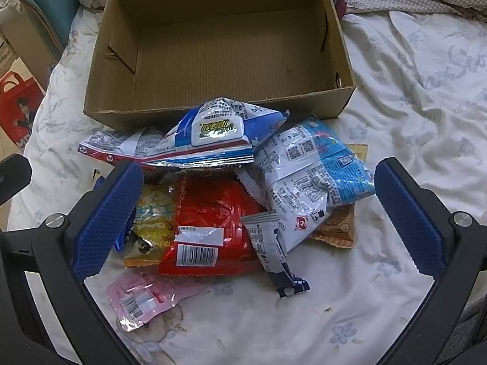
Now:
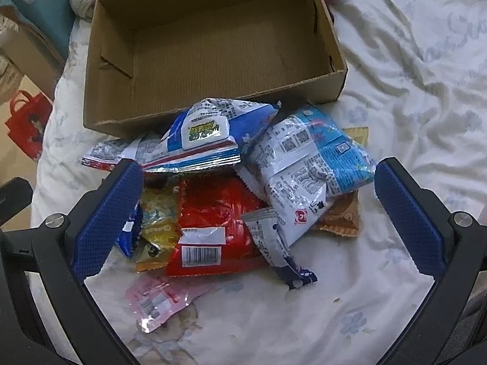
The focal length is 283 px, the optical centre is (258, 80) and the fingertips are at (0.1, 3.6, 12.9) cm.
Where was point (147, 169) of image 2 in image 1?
[150, 163]
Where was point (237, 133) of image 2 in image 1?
[249, 134]
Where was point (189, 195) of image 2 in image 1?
[188, 194]
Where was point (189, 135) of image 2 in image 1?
[200, 132]
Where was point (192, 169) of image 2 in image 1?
[199, 166]
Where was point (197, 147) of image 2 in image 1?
[207, 144]
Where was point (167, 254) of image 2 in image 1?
[159, 252]
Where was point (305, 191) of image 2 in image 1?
[307, 198]
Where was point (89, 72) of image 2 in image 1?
[95, 60]
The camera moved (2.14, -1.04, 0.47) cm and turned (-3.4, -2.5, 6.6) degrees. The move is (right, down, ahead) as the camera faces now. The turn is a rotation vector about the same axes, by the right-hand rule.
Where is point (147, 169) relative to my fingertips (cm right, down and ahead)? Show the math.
Match in image 1: (150, 163)
Lens distortion: too large to triangulate
Depth by eye: about 21.2 cm
Right of the camera: about -9.2 cm
Down from the camera: about 7.4 cm
From the fingertips = (right, down, depth) - fingertips = (-9.2, 7.4, 21.2) - (0.1, 3.6, 12.9) = (-9.3, 3.8, 8.3) cm
Would the fingertips close on that exact spot? no
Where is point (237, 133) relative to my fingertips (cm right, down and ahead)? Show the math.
Match in image 1: (249, 134)
Lens distortion: small
With the camera's turn undone = (249, 134) rotated by (3.4, 2.5, -6.6) degrees = (267, 117)
Parallax in x = 267 - 237 = 30 px
Pixels from centre = 267 - 258 = 9 px
Depth = (focal length * move right - pixels from centre * move ahead) / parallax = (283 * 2.14 - 9 * 0.47) / 30 = (605.62 - 4.23) / 30 = 601.39 / 30 = 20.0 cm
Right of the camera = (x - centre x) * depth / focal length = (237 - 258) * 20.0 / 283 = -1.5 cm
Down from the camera = (y - centre y) * depth / focal length = (133 - 80) * 20.0 / 283 = 3.7 cm
From the fingertips = (right, down, depth) - fingertips = (-1.5, 3.7, 20.0) - (0.1, 3.6, 12.9) = (-1.6, 0.1, 7.1) cm
Would the fingertips close on that exact spot? no
